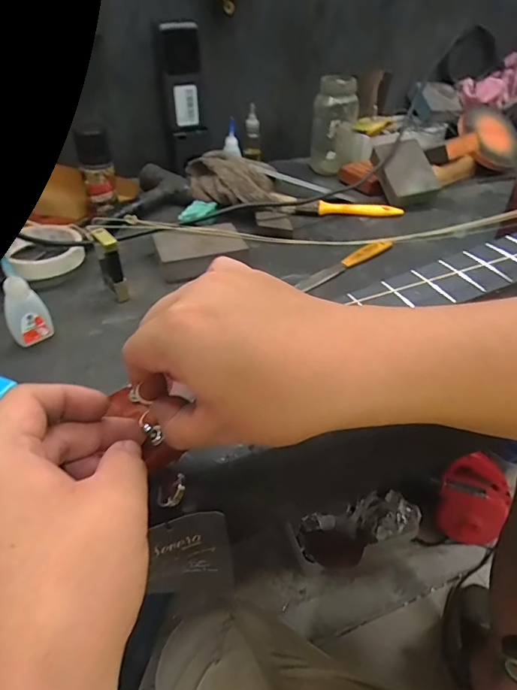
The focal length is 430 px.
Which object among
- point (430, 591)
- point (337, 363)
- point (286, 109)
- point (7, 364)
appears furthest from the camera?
point (430, 591)

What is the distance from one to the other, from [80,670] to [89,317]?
1.128 ft

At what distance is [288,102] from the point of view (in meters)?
0.801

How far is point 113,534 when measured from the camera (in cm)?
16.7

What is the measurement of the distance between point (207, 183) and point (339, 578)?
2.746 feet

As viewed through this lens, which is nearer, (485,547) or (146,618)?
(146,618)

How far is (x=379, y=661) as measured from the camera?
847mm

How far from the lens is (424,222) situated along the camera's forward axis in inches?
24.50

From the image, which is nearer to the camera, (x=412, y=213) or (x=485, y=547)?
(x=412, y=213)

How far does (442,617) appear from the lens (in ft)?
3.012

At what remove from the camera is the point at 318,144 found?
73.8 centimetres

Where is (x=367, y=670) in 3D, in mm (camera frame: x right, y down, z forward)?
(209, 623, 831)

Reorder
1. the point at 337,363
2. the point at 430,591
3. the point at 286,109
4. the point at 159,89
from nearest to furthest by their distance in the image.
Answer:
the point at 337,363
the point at 159,89
the point at 286,109
the point at 430,591

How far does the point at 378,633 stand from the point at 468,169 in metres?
0.902

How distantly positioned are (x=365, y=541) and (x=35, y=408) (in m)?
0.881

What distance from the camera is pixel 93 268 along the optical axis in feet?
1.622

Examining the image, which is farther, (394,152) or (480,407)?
(394,152)

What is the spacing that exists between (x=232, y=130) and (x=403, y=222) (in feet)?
0.994

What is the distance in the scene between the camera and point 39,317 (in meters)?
0.395

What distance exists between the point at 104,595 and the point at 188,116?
0.639 metres

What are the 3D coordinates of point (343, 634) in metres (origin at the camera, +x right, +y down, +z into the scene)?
(0.169, 0.579, 0.868)

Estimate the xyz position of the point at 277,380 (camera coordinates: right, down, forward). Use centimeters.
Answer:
(0.9, 1.6, 19.8)

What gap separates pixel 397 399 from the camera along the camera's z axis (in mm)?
206
